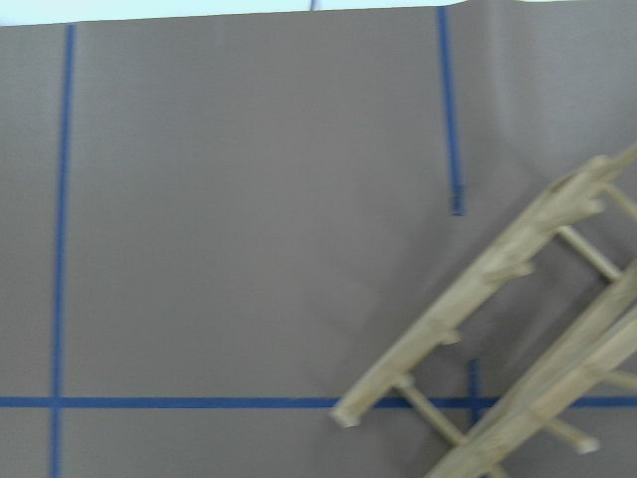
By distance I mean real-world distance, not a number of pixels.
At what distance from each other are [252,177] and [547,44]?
1.071 feet

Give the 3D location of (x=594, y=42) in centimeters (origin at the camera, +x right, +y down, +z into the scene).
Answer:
(27.6, -19.9, 46.0)

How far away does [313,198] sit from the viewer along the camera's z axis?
46.2cm

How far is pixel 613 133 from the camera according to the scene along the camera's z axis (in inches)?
17.64

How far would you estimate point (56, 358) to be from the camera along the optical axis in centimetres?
46.2

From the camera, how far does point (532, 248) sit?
1.215 feet

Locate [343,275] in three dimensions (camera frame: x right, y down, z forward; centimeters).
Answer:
(2.5, 3.4, 45.1)

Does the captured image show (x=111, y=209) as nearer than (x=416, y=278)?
No

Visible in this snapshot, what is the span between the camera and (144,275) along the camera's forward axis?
46.6cm

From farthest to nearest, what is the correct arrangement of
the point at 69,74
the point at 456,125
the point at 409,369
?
1. the point at 69,74
2. the point at 456,125
3. the point at 409,369

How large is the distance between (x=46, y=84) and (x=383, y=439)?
19.95 inches

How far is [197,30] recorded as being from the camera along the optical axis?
493mm

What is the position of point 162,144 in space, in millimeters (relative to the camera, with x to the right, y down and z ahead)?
(-162, -100, 480)

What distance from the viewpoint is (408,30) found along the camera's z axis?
476mm

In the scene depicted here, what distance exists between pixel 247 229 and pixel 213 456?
0.723ft

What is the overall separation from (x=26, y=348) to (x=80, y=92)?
0.27 metres

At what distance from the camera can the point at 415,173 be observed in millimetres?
457

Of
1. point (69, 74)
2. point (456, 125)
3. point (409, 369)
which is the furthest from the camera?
point (69, 74)

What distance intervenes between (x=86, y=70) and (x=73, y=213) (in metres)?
0.16

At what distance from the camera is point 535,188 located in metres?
0.45

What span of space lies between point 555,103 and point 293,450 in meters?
0.42

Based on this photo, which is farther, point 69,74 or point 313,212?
point 69,74

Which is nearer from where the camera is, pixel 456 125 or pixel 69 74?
pixel 456 125
